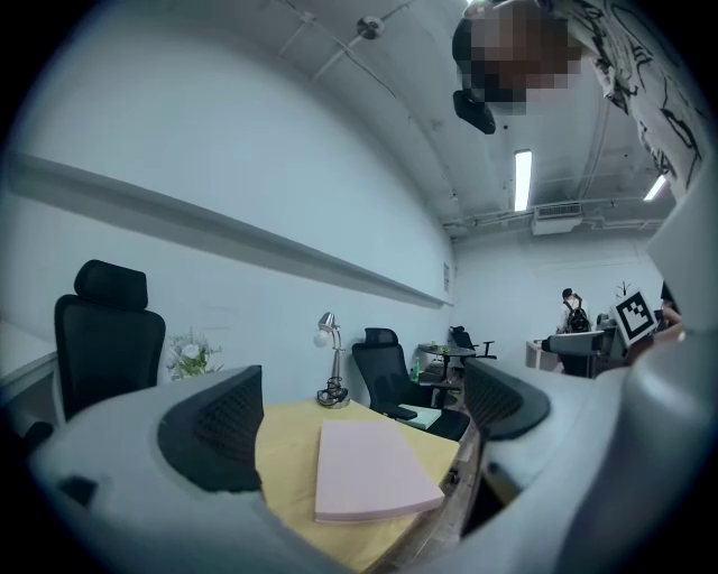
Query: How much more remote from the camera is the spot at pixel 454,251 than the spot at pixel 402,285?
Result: Approximately 188 centimeters.
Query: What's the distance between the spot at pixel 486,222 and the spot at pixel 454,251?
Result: 108 centimeters
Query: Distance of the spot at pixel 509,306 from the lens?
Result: It's roughly 275 centimeters from the lens.
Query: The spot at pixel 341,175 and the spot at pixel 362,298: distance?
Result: Looks like 102 centimeters.
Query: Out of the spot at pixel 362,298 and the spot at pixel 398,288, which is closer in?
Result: Going with the spot at pixel 362,298.
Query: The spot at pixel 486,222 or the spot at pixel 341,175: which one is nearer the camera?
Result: Going with the spot at pixel 341,175.
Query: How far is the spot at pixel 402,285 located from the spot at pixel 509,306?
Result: Around 273 centimeters.
